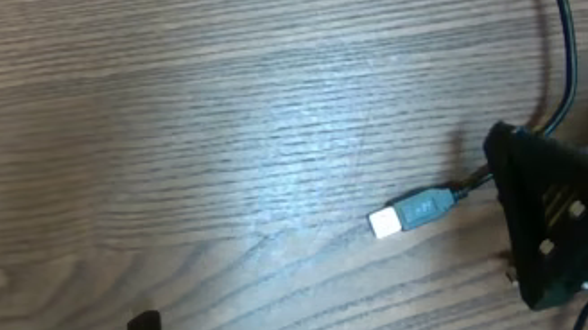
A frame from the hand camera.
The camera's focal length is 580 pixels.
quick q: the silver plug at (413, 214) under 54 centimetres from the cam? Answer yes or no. Yes
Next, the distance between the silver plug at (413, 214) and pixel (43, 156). 18.7 centimetres
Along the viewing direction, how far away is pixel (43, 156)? 27.6 centimetres
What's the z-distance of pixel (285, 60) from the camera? 29.7 centimetres
